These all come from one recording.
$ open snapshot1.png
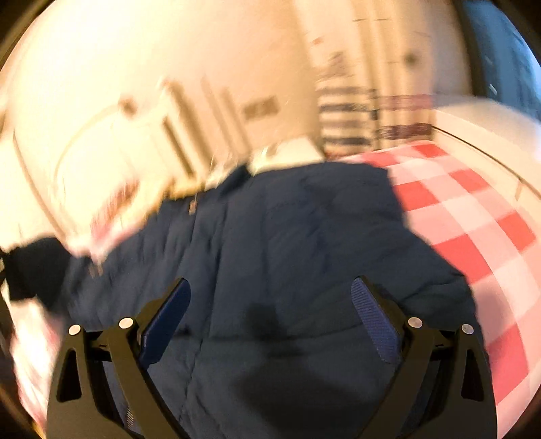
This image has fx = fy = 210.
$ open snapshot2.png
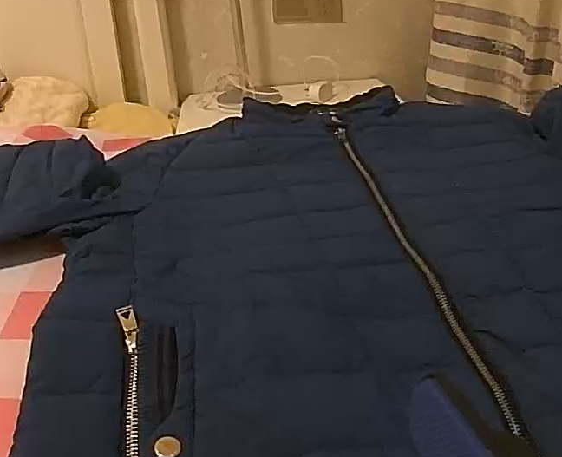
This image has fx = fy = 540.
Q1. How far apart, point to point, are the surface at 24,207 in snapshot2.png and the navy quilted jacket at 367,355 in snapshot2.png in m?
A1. around 0.315m

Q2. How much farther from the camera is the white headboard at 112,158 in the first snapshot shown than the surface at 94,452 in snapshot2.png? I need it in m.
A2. 0.711m

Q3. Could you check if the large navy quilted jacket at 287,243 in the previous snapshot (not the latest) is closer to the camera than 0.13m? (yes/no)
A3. no

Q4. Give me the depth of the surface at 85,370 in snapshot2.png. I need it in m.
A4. around 0.273m

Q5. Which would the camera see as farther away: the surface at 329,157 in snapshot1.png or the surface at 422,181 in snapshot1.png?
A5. the surface at 329,157 in snapshot1.png

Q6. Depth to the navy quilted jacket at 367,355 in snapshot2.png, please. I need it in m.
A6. around 0.289m

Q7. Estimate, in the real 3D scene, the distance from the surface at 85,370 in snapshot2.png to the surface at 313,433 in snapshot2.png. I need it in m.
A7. around 0.129m

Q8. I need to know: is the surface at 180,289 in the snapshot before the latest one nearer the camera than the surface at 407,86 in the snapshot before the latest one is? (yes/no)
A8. yes

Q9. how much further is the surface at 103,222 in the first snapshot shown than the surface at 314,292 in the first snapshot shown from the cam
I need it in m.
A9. around 0.601m

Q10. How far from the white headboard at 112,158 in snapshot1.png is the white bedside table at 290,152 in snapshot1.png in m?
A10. around 1.065m

